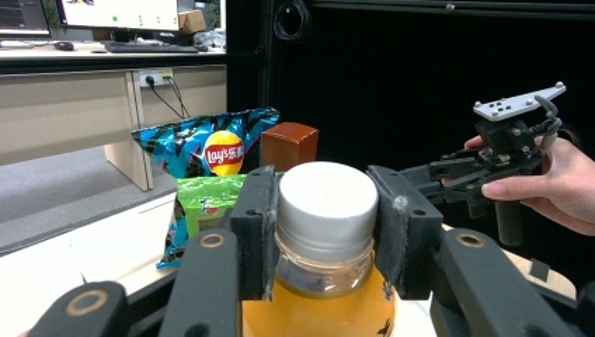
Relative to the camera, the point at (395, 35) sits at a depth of 1100 mm.
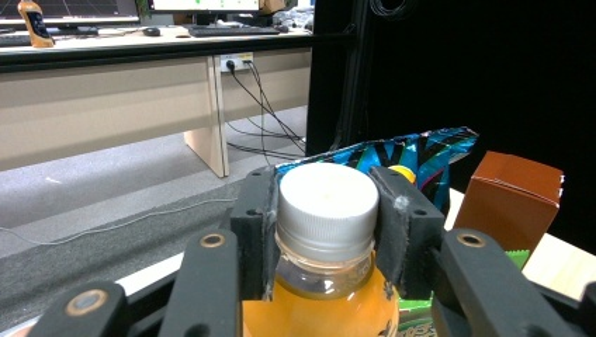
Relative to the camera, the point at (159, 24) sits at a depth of 1551 mm.
